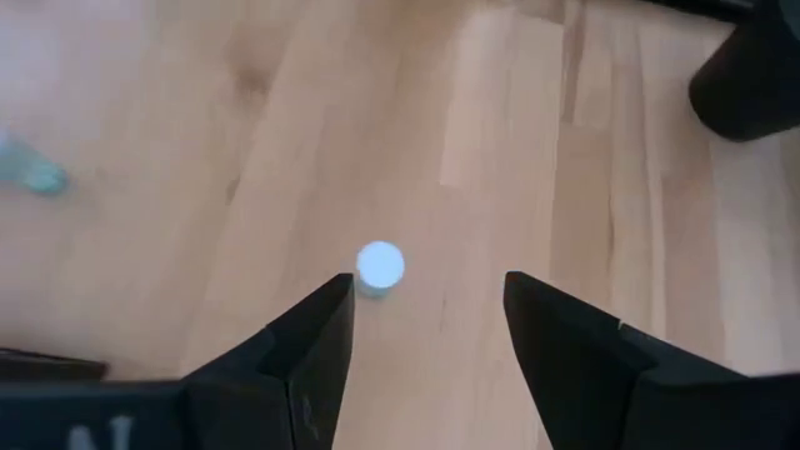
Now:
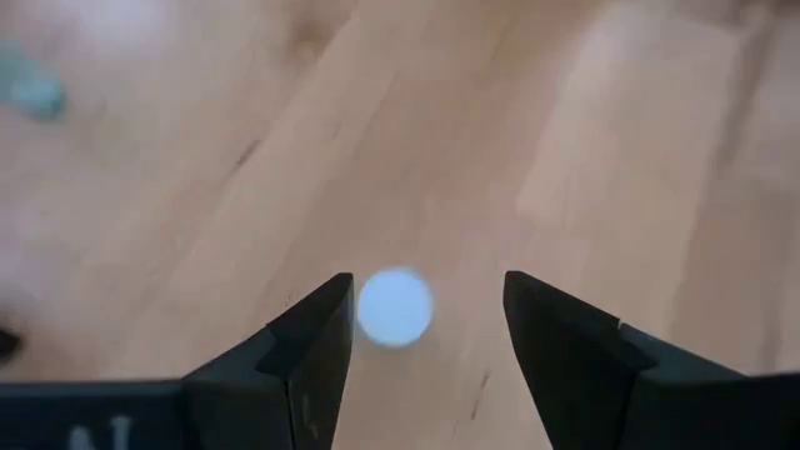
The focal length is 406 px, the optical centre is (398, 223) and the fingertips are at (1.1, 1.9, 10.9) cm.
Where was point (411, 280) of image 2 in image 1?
[388, 247]
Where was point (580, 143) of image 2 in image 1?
[472, 128]
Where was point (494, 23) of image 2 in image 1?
[395, 35]
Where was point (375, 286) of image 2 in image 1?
[365, 256]
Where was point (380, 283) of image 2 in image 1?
[368, 253]
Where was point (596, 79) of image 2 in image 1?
[474, 76]
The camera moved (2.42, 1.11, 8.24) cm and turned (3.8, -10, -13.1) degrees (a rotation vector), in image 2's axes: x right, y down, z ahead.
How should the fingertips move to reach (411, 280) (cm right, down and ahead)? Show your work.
Same point in image 1: (388, 247)
Lens distortion: small
Without the rotation = (388, 247) rotated by (-3.8, 10, 13.1) degrees = (450, 280)
Parallax in x = 450 - 411 = 39 px
Pixels from centre = 450 - 398 = 52 px
Depth = (focal length * move right - pixels from centre * move ahead) / parallax = (406 * 2.42 - 52 * 8.24) / 39 = (982.52 - 428.48) / 39 = 554.04 / 39 = 14.2 cm
Right of the camera = (x - centre x) * depth / focal length = (411 - 398) * 14.2 / 406 = 0.5 cm
Down from the camera = (y - centre y) * depth / focal length = (280 - 223) * 14.2 / 406 = 2.0 cm
Offset = (right, down, depth) - fingertips = (0.5, 2.0, 14.2) - (1.1, 1.9, 10.9) = (-0.6, 0.1, 3.3) cm
Would closing now pinch that exact spot? no
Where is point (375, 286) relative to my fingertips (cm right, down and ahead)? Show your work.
Same point in image 1: (365, 256)
Lens distortion: small
Without the rotation = (365, 256) rotated by (-3.8, 10, 13.1) degrees = (426, 283)
Parallax in x = 426 - 375 = 51 px
Pixels from centre = 426 - 398 = 28 px
Depth = (focal length * move right - pixels from centre * move ahead) / parallax = (406 * 2.42 - 28 * 8.24) / 51 = (982.52 - 230.72) / 51 = 751.8 / 51 = 14.7 cm
Right of the camera = (x - centre x) * depth / focal length = (375 - 398) * 14.7 / 406 = -0.8 cm
Down from the camera = (y - centre y) * depth / focal length = (286 - 223) * 14.7 / 406 = 2.3 cm
Offset = (right, down, depth) - fingertips = (-0.8, 2.3, 14.7) - (1.1, 1.9, 10.9) = (-1.9, 0.4, 3.8) cm
Would closing now pinch that exact spot? no
